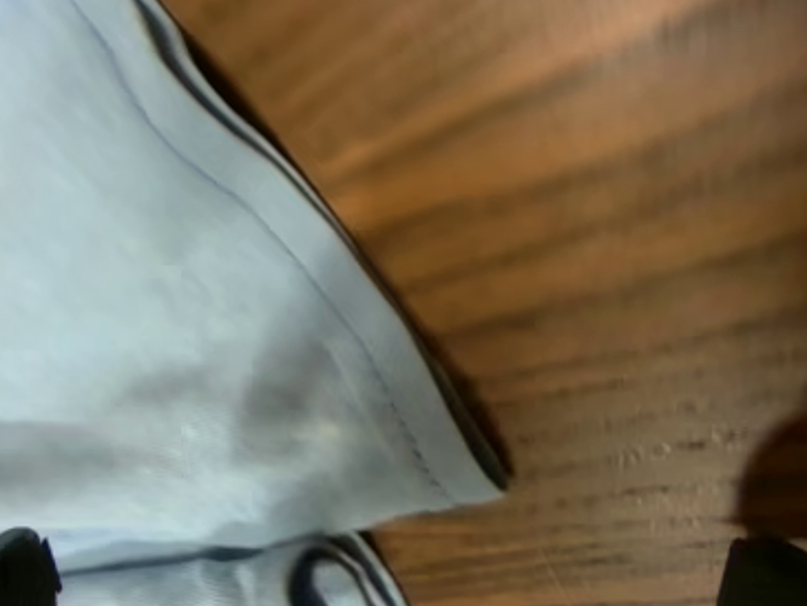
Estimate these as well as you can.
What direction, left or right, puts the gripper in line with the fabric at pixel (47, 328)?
left
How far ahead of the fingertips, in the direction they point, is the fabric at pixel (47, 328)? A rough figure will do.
3 inches
